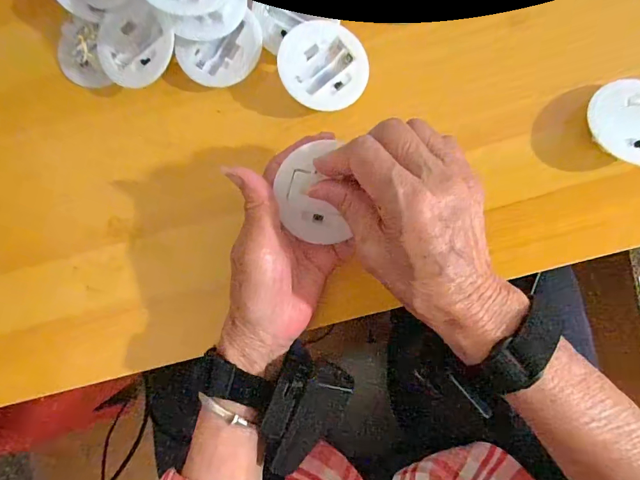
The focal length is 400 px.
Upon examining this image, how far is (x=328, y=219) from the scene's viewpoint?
0.886 feet

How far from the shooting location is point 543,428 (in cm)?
21.8

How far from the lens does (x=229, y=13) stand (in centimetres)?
29.9

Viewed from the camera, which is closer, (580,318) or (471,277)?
(471,277)

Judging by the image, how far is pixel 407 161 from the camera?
20.7cm

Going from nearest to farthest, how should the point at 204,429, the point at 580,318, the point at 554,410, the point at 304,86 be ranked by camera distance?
1. the point at 554,410
2. the point at 204,429
3. the point at 304,86
4. the point at 580,318

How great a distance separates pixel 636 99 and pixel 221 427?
1.165ft

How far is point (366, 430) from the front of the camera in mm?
304

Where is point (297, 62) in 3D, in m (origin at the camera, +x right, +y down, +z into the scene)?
(-0.017, -0.131, 0.293)

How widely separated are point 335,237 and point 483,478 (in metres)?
0.21

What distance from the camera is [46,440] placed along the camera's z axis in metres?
0.72

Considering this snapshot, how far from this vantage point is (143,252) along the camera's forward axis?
0.32 metres

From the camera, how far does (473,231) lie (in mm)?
214

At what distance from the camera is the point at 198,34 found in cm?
29.9

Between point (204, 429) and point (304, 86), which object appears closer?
point (204, 429)

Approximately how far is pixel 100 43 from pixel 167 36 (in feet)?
0.20

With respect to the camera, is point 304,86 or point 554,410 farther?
point 304,86

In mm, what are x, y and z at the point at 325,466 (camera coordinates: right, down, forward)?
(4, 178, 313)

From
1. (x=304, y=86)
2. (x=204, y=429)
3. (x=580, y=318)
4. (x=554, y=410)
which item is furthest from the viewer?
(x=580, y=318)

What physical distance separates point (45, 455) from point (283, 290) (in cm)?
79.3

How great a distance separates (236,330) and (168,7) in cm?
21.3

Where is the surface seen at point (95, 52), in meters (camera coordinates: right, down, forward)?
(-0.175, -0.146, 0.310)

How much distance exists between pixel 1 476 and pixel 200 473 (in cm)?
71.5
